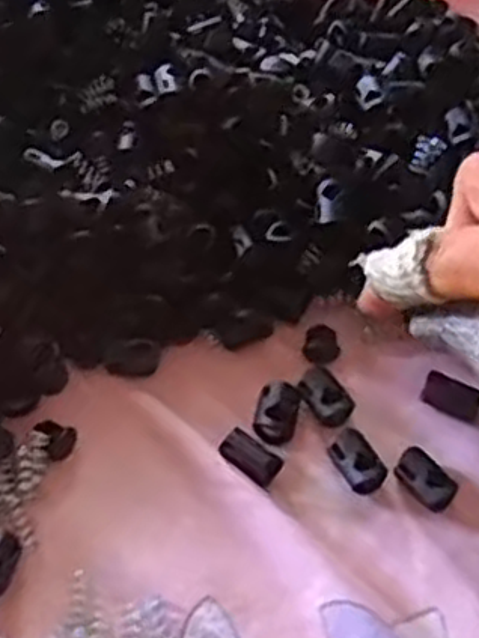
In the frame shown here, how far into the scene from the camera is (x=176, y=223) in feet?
1.170

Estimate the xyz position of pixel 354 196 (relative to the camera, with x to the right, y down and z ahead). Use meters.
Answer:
(0.044, -0.048, 0.368)

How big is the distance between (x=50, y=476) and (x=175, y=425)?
1.77 inches

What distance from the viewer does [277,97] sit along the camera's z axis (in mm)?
386

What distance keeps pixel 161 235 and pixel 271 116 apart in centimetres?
7.2

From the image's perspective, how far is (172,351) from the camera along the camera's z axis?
35.4 cm

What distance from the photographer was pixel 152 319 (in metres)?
0.347

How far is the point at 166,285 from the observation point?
348 millimetres

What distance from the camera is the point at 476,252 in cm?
29.5

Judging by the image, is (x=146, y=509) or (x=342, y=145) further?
(x=342, y=145)

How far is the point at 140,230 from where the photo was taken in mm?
353

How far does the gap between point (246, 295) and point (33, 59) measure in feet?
0.437

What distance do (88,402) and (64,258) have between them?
0.052 metres

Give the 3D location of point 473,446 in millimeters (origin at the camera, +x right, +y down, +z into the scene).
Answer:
(78, 42, 336)

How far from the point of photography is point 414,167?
1.266ft

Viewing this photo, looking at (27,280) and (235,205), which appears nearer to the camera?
(27,280)

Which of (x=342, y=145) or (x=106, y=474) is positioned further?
(x=342, y=145)

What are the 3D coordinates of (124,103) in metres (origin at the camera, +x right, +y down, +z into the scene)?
(-0.048, -0.090, 0.389)

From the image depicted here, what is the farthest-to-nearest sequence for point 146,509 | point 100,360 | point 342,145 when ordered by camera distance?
1. point 342,145
2. point 100,360
3. point 146,509

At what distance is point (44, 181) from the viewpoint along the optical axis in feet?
1.146

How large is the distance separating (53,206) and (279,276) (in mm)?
88

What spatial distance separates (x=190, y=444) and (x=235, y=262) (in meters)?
0.073

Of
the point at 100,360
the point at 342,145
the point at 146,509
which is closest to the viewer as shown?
the point at 146,509
